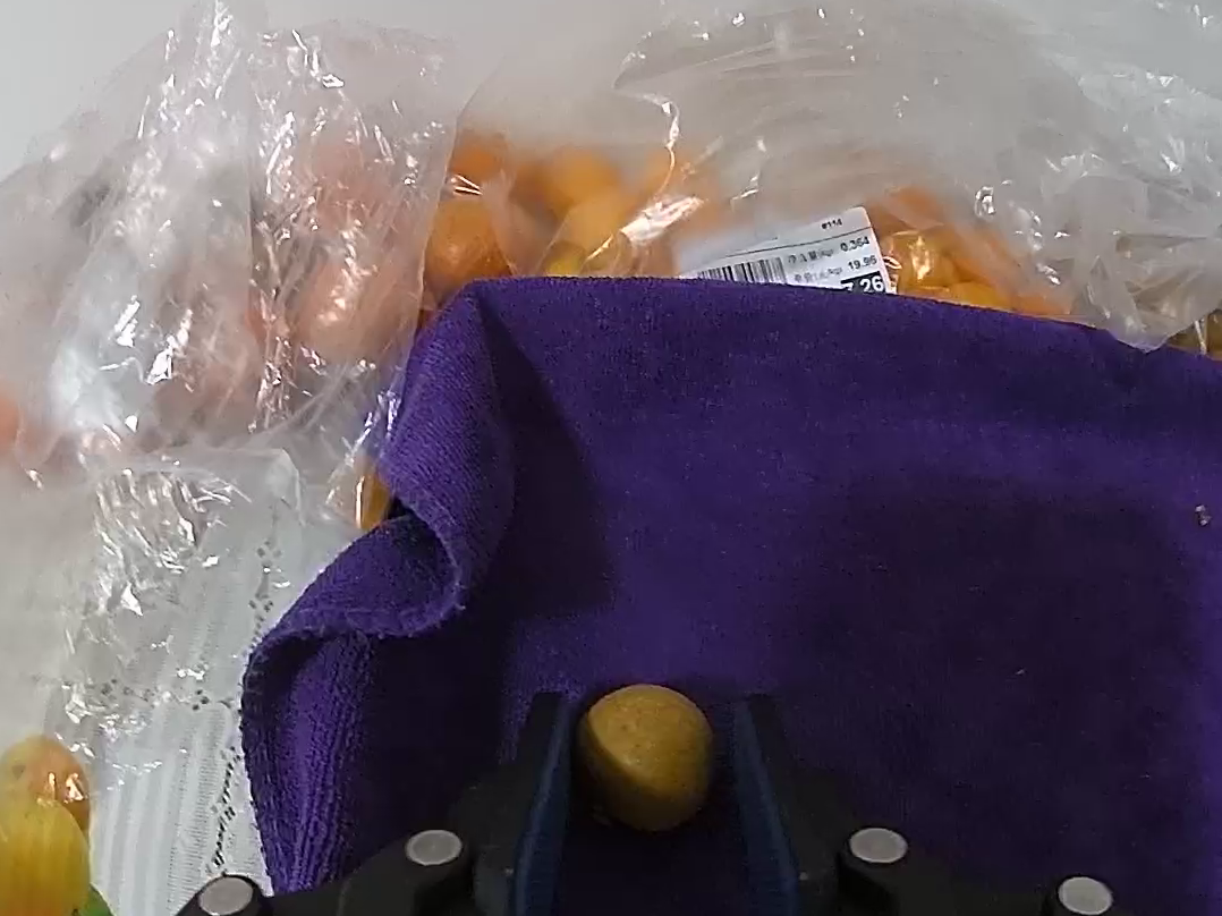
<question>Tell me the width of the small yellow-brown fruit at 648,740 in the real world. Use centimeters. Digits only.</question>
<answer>2.3</answer>
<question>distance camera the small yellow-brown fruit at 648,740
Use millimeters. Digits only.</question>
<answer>114</answer>
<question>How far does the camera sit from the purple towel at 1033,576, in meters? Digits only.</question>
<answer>0.155</answer>
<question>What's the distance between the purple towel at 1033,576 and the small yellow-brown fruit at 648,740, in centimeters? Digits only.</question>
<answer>10.6</answer>
